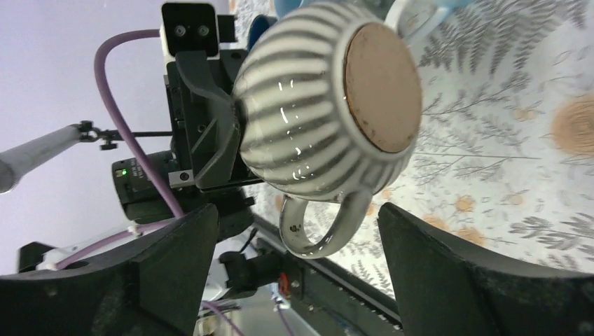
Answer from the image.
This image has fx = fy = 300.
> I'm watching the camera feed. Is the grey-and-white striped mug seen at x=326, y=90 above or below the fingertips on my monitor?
above
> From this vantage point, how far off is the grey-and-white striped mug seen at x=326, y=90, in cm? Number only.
12.2
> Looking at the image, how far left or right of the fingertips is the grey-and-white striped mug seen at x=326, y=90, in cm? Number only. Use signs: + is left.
-1.2
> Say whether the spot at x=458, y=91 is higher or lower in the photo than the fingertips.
higher
